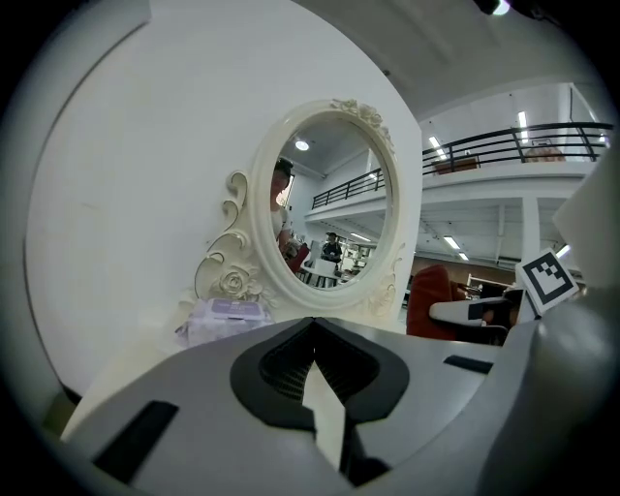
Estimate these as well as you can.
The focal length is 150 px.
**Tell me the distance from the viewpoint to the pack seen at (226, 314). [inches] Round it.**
Roughly 8 inches from the viewpoint.

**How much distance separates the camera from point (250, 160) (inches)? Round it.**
Approximately 11 inches.

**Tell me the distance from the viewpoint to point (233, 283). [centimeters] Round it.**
28 centimeters, roughly.

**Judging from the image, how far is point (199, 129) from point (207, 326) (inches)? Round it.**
roughly 16 inches

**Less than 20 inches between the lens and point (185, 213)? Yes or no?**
Yes.

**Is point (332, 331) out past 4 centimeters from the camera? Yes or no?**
Yes.

